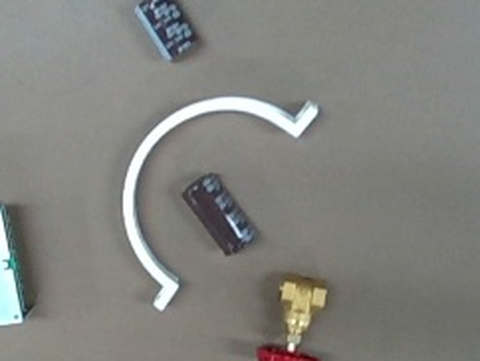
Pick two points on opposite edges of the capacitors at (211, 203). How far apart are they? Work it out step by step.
True span: about 6.6 cm
Opposite edges: (194, 179), (244, 248)
Span in pixels = sqrt((244 - 194)^2 + (248 - 179)^2) = 85 px
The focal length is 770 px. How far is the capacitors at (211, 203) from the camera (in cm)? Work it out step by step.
Distance from the camera = focal length * true span / span in pixels = 770 * 6.6 / 85 = 59.8 cm
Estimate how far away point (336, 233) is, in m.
0.61
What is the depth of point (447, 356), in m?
0.62
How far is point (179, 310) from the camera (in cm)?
63.6
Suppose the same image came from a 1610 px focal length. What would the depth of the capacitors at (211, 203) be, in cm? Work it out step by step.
Distance from the camera = focal length * true span / span in pixels = 1610 * 6.6 / 85 = 125.0 cm
